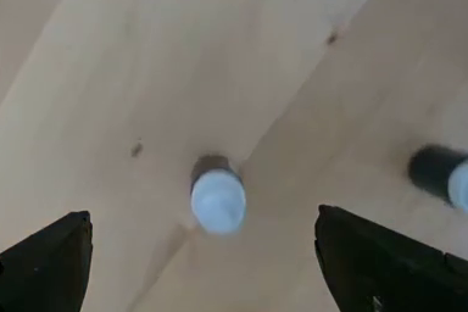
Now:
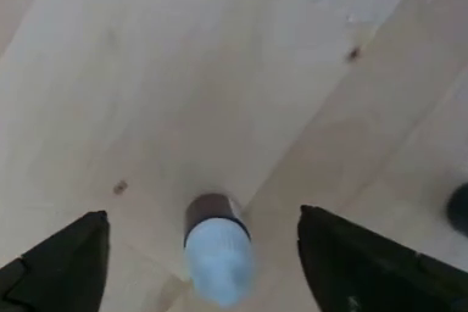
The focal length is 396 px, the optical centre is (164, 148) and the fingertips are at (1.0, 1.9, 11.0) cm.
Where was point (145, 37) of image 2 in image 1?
[158, 23]
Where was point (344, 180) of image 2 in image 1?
[323, 147]
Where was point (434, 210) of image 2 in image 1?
[397, 171]
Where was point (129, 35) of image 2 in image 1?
[144, 22]
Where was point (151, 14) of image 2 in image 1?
[163, 4]
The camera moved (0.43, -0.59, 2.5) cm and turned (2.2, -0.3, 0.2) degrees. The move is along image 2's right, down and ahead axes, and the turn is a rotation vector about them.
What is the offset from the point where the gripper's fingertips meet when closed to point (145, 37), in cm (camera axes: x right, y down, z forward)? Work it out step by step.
Match in image 1: (158, 23)
Lens distortion: small
With the camera's turn undone = (158, 23) rotated by (-2.2, 0.3, -0.2) degrees = (160, 40)
Disparity in x = 160 - 145 = 15 px
Pixels from centre = 160 - 164 = -4 px
Depth = (focal length × move right - pixels from centre × move ahead) / disparity = (396 × 0.43 - (-4) × 2.5) / 15 = (170.28 - (-10)) / 15 = 180.28 / 15 = 12.0 cm
Right of the camera = (x - centre x) × depth / focal length = (145 - 164) × 12.0 / 396 = -0.6 cm
Down from the camera = (y - centre y) × depth / focal length = (37 - 148) × 12.0 / 396 = -3.4 cm
Offset = (right, down, depth) - fingertips = (-0.6, -3.4, 12.0) - (1.0, 1.9, 11.0) = (-1.6, -5.3, 1.0) cm
If I closed now, would that point be between the fingertips? no
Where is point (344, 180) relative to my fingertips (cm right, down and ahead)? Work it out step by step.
Match in image 1: (323, 147)
Lens distortion: small
With the camera's turn undone = (323, 147) rotated by (-2.2, 0.3, -0.2) degrees = (326, 162)
Disparity in x = 326 - 344 = -18 px
Pixels from centre = 326 - 164 = 162 px
Depth = (focal length × move right - pixels from centre × move ahead) / disparity = (396 × 0.43 - 162 × 2.5) / (-18) = (170.28 - 405) / (-18) = -234.72 / (-18) = 13.0 cm
Right of the camera = (x - centre x) × depth / focal length = (344 - 164) × 13.0 / 396 = 5.9 cm
Down from the camera = (y - centre y) × depth / focal length = (180 - 148) × 13.0 / 396 = 1.1 cm
Offset = (right, down, depth) - fingertips = (5.9, 1.1, 13.0) - (1.0, 1.9, 11.0) = (4.9, -0.8, 2.0) cm
If I closed now, would that point be between the fingertips? no
